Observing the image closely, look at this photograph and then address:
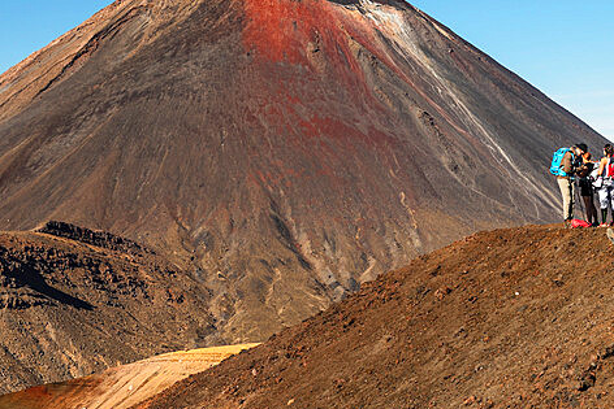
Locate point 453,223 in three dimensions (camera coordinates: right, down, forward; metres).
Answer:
(13.29, 1.79, 74.42)

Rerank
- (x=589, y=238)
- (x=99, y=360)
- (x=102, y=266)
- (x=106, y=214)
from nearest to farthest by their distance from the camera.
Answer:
(x=589, y=238)
(x=99, y=360)
(x=102, y=266)
(x=106, y=214)

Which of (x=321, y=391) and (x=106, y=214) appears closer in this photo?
(x=321, y=391)

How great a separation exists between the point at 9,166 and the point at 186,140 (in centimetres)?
1566

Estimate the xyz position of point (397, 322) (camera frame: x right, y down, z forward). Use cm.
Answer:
(178, 233, 1612)

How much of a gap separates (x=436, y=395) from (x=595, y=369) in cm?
297

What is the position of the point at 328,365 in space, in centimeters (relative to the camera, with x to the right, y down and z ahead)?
(43, 316, 1617)

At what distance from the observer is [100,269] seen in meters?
59.0

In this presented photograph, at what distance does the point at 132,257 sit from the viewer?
209ft

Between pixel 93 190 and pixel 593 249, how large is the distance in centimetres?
6405

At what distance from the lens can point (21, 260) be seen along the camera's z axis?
54.8 m

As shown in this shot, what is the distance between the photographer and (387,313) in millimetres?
16844

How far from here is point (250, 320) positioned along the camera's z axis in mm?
59075

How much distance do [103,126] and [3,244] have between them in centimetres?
2939

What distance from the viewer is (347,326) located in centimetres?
1755

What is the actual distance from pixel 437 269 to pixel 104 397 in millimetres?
14632

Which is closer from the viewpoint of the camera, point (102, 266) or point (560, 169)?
point (560, 169)

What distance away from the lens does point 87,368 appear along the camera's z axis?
48873 mm

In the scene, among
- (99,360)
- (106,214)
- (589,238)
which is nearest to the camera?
(589,238)

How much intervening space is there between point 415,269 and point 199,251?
5161cm

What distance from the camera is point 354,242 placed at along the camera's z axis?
7156 cm

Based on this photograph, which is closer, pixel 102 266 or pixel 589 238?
pixel 589 238

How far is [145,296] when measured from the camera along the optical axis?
2326 inches
